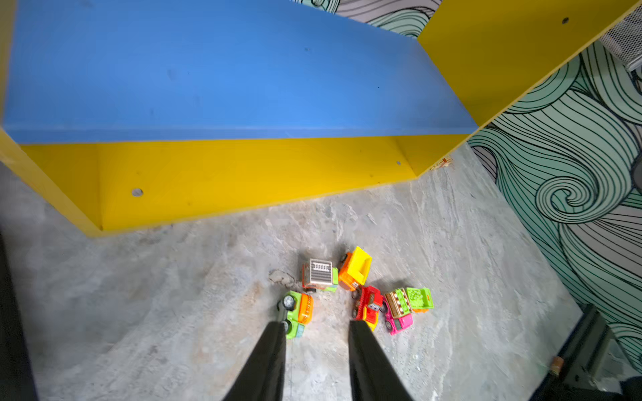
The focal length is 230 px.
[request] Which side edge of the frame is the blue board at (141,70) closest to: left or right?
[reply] left
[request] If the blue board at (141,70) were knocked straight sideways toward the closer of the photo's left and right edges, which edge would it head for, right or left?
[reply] left
